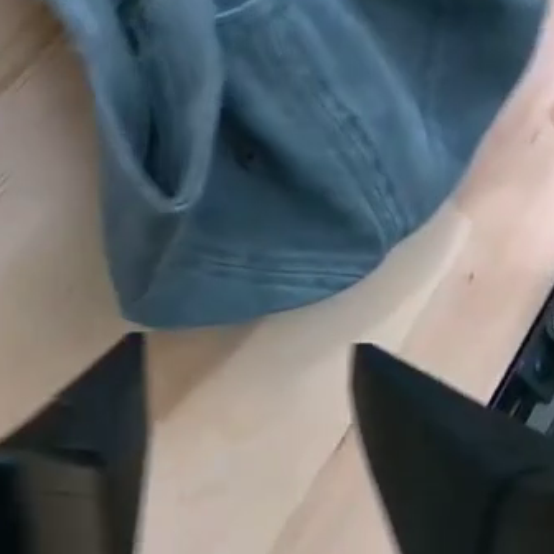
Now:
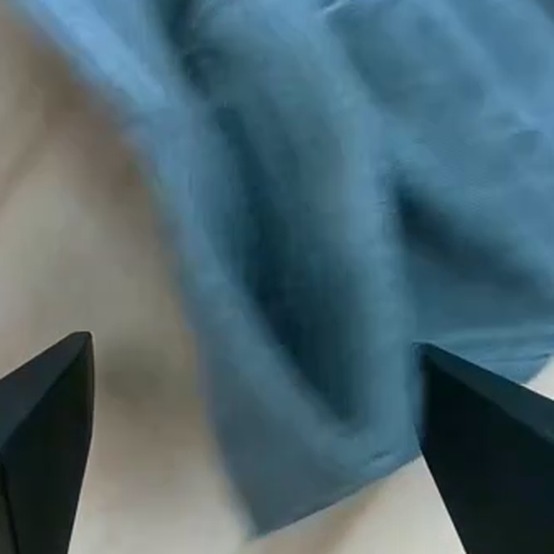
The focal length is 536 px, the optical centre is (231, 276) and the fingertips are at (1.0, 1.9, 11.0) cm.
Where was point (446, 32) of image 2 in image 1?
[309, 42]
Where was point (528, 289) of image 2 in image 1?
[345, 225]
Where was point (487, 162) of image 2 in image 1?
[325, 132]
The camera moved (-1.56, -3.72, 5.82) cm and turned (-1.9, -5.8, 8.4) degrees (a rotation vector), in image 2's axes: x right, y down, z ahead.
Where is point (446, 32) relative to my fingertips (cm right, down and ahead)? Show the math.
In image 1: (309, 42)
Lens distortion: small
Corrected for the turn = (309, 42) rotated by (1.9, 5.8, -8.4) degrees = (329, 3)
Parallax in x = 329 − 446 = -117 px
Pixels from centre = 329 − 231 = 98 px
Depth = (focal length × move right − pixels from centre × move ahead) / parallax = (536 × (-1.56) − 98 × 5.82) / (-117) = (-836.16 − 570.36) / (-117) = -1406.52 / (-117) = 12.0 cm
Right of the camera = (x − centre x) × depth / focal length = (446 − 231) × 12.0 / 536 = 4.8 cm
Down from the camera = (y − centre y) × depth / focal length = (32 − 276) × 12.0 / 536 = -5.5 cm
From the fingertips = (right, down, depth) − fingertips = (4.8, -5.5, 12.0) − (1.0, 1.9, 11.0) = (3.8, -7.4, 1.0) cm
If I closed now, would that point be between the fingertips? no
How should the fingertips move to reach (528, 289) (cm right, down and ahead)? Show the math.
In image 1: (345, 225)
Lens distortion: small
Corrected for the turn = (345, 225) rotated by (1.9, 5.8, -8.4) degrees = (393, 185)
Parallax in x = 393 − 528 = -135 px
Pixels from centre = 393 − 231 = 162 px
Depth = (focal length × move right − pixels from centre × move ahead) / parallax = (536 × (-1.56) − 162 × 5.82) / (-135) = (-836.16 − 942.84) / (-135) = -1779 / (-135) = 13.2 cm
Right of the camera = (x − centre x) × depth / focal length = (528 − 231) × 13.2 / 536 = 7.3 cm
Down from the camera = (y − centre y) × depth / focal length = (289 − 276) × 13.2 / 536 = 0.3 cm
From the fingertips = (right, down, depth) − fingertips = (7.3, 0.3, 13.2) − (1.0, 1.9, 11.0) = (6.3, -1.6, 2.2) cm
If I closed now, would that point be between the fingertips? no
